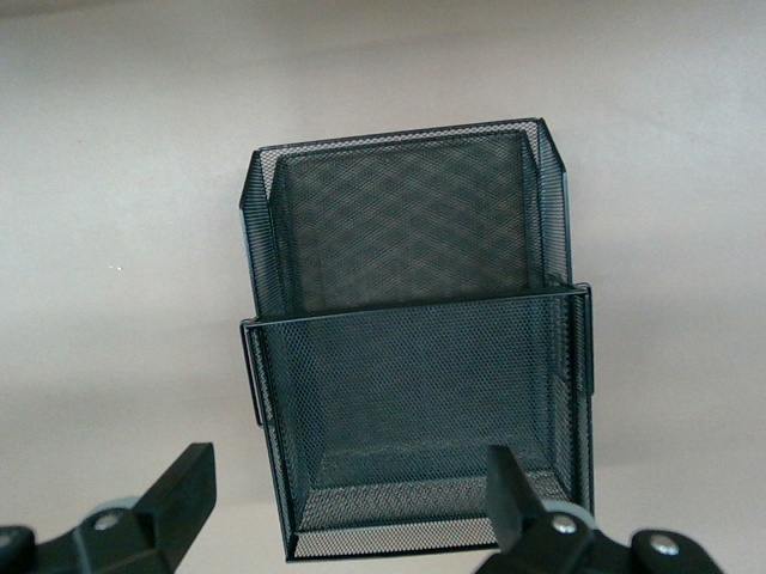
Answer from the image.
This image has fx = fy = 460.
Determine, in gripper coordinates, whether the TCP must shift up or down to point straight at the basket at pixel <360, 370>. down
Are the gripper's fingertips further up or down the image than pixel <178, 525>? up
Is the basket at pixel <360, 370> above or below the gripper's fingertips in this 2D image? above
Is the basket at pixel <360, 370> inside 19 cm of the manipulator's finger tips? nope
